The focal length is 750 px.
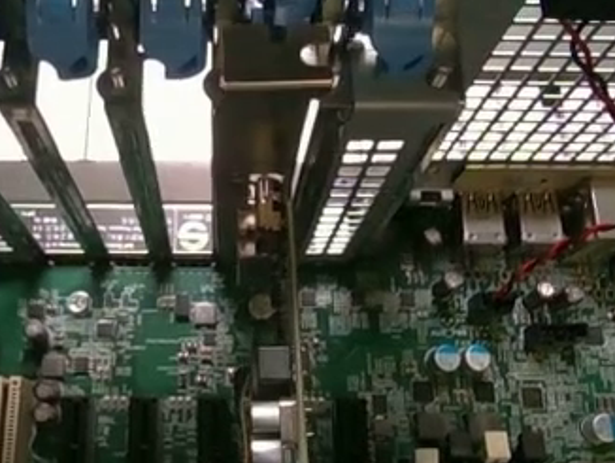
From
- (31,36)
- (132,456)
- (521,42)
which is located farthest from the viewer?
(132,456)

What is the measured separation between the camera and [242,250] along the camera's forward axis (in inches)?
8.42

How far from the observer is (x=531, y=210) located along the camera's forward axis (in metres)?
0.241

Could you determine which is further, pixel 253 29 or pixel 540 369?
pixel 540 369

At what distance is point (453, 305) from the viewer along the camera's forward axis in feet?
0.801

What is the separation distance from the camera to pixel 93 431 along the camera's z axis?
218 mm

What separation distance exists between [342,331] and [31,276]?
101 millimetres

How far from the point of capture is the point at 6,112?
0.451 feet

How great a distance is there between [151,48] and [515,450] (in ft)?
0.519

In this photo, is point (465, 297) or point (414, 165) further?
point (465, 297)

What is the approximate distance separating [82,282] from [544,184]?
0.147 metres

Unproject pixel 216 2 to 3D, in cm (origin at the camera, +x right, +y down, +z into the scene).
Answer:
(-1.7, -4.3, 13.6)

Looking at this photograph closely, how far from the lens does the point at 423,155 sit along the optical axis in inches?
6.59

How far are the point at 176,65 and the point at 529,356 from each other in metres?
0.159

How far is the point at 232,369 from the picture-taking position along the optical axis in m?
0.230

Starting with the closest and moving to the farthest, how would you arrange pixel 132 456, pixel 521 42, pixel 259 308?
pixel 521 42
pixel 132 456
pixel 259 308

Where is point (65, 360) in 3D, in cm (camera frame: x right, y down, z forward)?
(-7.5, 4.0, 22.3)

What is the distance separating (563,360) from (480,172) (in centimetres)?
6.6

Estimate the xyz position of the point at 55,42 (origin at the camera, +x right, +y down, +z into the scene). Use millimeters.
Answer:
(-45, -34, 128)

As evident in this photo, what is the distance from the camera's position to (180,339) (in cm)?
23.1

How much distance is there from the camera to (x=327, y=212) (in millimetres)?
196

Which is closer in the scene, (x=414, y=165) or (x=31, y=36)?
(x=31, y=36)

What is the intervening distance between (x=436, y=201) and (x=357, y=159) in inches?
2.83
